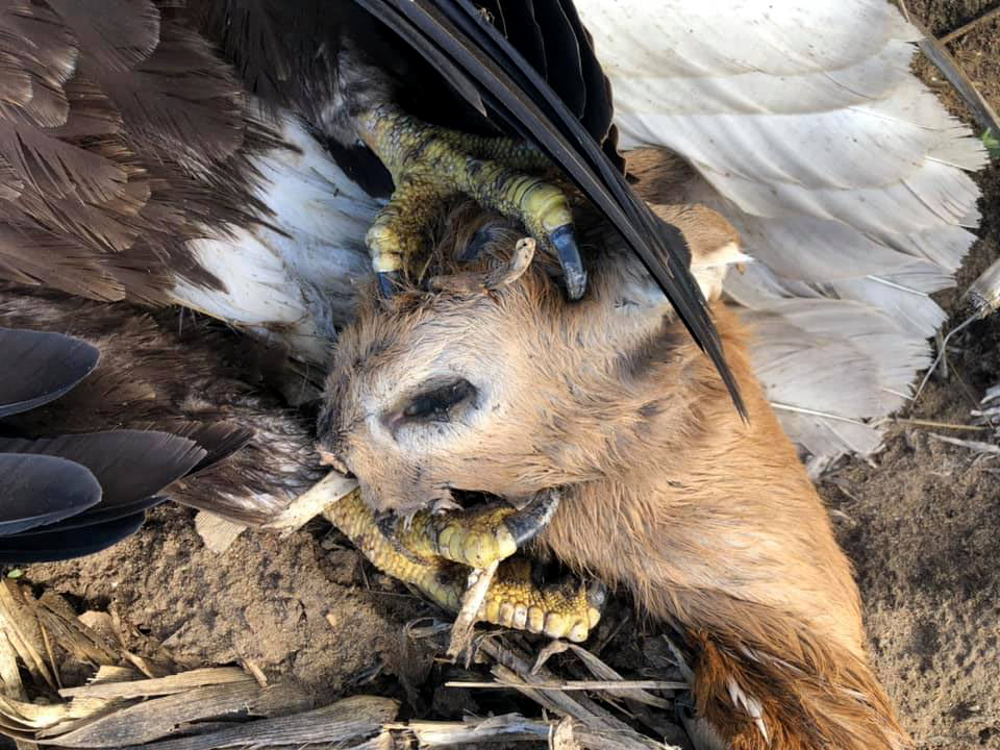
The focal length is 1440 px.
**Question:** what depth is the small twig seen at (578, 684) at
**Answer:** 654 millimetres

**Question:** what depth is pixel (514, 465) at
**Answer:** 603 millimetres

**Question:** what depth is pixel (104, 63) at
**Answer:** 557 millimetres

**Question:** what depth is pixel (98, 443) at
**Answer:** 578 millimetres

